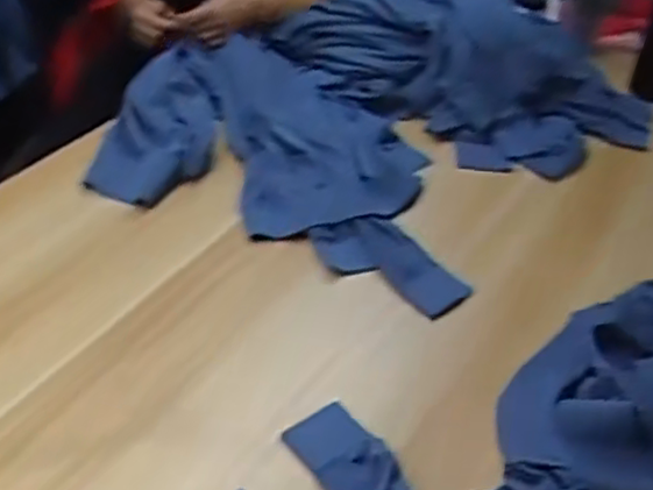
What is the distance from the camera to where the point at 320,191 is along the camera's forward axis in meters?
1.074

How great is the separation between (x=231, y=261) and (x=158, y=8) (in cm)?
56.5

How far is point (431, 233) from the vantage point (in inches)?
44.42

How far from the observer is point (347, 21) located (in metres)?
1.326

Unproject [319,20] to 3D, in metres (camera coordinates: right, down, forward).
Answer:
(-0.012, -0.374, 1.340)

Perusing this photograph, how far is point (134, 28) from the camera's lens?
4.431 ft

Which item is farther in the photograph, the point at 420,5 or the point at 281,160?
the point at 420,5

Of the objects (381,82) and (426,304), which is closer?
(426,304)

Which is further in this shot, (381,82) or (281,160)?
(381,82)

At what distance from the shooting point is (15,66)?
1.729m

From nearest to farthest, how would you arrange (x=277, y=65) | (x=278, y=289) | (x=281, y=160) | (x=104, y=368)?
1. (x=104, y=368)
2. (x=278, y=289)
3. (x=281, y=160)
4. (x=277, y=65)

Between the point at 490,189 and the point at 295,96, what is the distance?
333mm

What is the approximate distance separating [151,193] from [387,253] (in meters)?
0.334

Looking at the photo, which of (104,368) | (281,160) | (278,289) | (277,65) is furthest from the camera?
(277,65)

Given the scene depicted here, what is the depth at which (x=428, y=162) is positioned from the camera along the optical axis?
1.222 metres

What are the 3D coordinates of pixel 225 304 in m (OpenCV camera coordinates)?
(-0.124, 0.072, 0.980)

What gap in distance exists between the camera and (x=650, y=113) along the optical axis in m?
1.358

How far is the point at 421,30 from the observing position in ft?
4.358

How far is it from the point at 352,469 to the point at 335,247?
0.324 meters

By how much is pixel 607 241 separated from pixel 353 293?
0.438 meters

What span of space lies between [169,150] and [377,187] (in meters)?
0.288

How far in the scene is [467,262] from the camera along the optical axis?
44.95 inches

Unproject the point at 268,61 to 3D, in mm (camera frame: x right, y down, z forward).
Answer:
(-93, -293, 1282)
